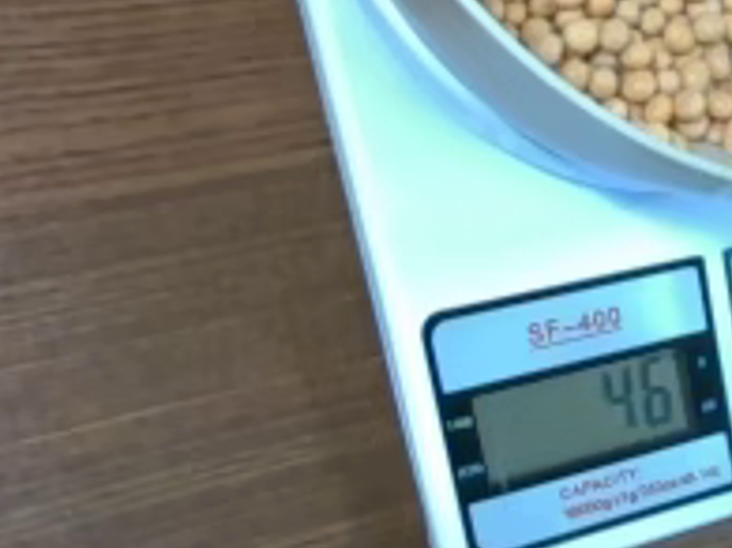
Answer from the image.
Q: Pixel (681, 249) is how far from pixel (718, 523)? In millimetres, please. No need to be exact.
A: 69 mm.
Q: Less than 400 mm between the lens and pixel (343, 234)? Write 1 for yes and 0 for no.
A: 1
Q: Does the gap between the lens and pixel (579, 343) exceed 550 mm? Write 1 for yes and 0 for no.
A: 0
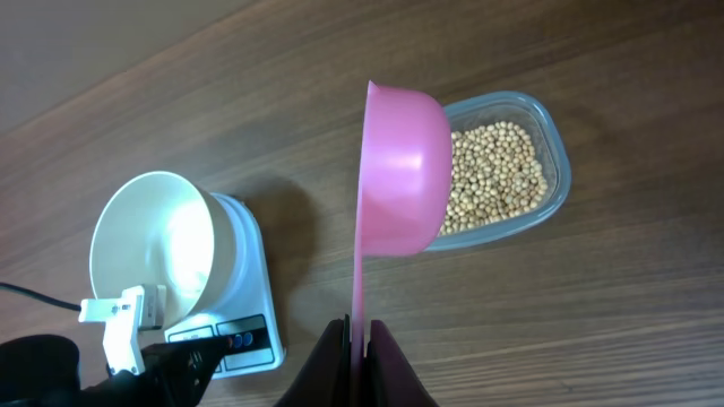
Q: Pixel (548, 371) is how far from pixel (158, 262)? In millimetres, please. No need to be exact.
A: 437 mm.
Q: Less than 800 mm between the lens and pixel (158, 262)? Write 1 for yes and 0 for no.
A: 1
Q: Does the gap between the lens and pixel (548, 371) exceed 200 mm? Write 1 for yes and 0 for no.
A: 1
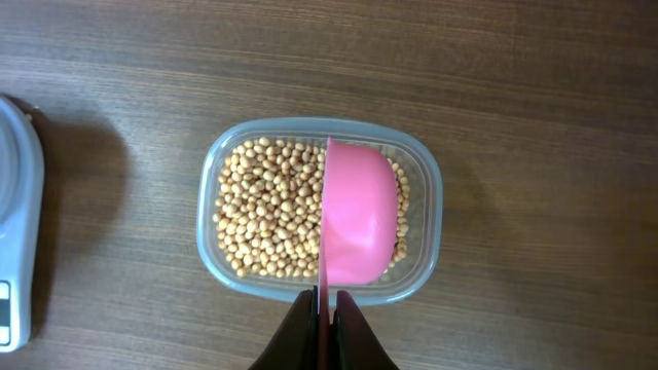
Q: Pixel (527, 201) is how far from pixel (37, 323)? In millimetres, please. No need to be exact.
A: 440 mm.
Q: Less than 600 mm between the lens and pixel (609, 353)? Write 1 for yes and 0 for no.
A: 1
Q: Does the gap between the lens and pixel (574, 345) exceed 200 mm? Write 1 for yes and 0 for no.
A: 1
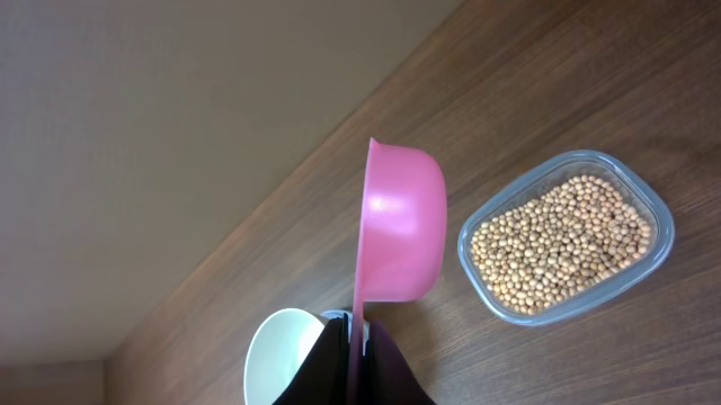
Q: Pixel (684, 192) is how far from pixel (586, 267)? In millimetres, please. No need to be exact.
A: 111 mm.
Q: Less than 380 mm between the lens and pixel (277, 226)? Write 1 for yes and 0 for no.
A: 0
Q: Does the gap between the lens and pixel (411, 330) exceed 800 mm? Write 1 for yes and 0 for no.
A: 0
